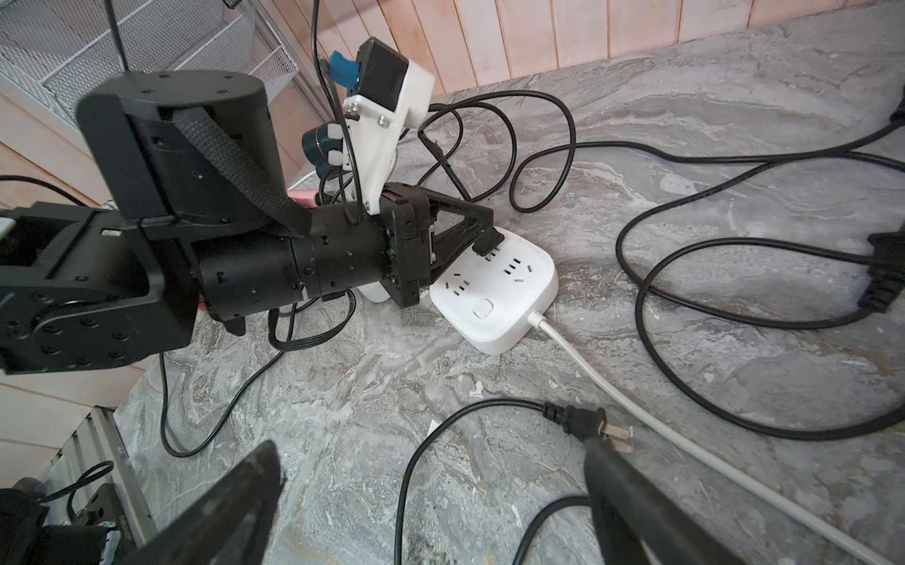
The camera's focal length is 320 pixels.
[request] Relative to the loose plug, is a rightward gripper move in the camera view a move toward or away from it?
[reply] toward
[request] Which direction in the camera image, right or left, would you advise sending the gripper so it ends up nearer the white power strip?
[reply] right
